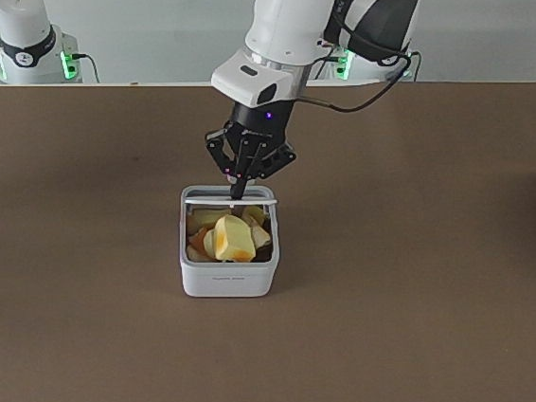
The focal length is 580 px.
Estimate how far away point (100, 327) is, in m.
0.922
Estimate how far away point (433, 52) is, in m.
2.029
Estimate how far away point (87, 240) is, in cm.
101.7
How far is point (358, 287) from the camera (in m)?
0.972
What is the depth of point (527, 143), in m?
1.165
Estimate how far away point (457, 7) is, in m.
1.866
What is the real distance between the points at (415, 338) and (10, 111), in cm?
88.3
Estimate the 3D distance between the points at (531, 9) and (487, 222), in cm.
119.9
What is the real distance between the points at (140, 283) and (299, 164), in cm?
38.9
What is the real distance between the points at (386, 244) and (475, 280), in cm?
15.5
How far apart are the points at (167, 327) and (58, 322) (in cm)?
17.4
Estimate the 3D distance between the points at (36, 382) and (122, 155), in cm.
45.5
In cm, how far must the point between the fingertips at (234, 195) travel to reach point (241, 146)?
9.9
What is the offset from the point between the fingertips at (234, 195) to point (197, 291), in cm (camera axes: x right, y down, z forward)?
-5.6, 15.2, 8.9
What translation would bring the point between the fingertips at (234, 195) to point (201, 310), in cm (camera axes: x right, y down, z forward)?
-5.0, 18.6, 10.6
